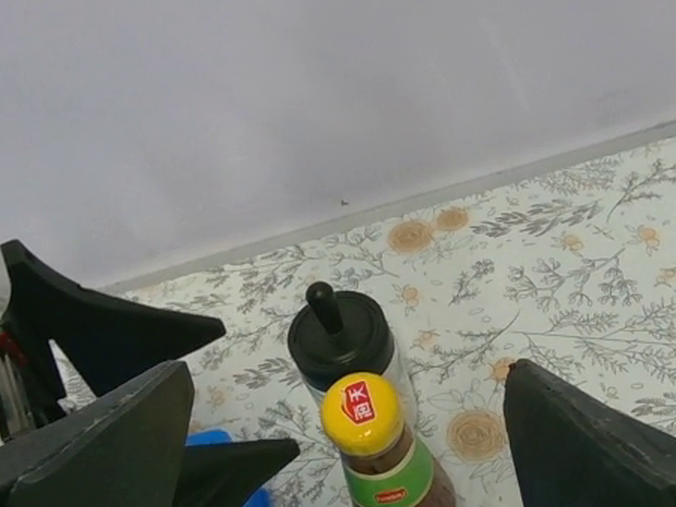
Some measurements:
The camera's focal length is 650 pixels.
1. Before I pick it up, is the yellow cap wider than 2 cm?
yes
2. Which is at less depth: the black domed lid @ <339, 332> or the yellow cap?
yellow cap
